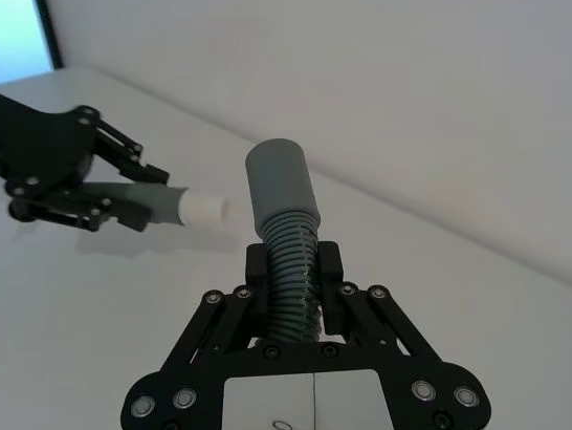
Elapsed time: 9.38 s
**Question:** Camera distance of the point at <137, 420>? Use inches. Leave out the unit.
**Answer:** 3.9

**Question:** What is the depth value of the point at <530, 16>? Use inches. Leave out the unit.
**Answer:** 10.7

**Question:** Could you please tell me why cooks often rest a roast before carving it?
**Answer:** Resting lets the juices settle, so less is lost when the meat is cut.

**Question:** Report the depth value at the point at <459, 195>. Use inches. Leave out the unit.
**Answer:** 14.5

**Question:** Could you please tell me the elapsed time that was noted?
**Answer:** 9.38 s

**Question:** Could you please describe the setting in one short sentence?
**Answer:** It is a plain indoor space with a smooth, pale surface and a bright panel or window at the upper left.

**Question:** the depth at the point @ <278, 178>? Use inches. Leave out the unit.
**Answer:** 7.1

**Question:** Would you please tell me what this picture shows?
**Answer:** A black gripper holds a grey ribbed tube with a smooth end, while another black gripper on the left holds a grey cylindrical piece with a white end.

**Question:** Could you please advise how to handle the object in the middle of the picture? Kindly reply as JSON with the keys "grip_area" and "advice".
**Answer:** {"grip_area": "the smooth end section", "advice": "Hold it firmly but gently, and avoid crushing or sharply bending the ribbed part."}

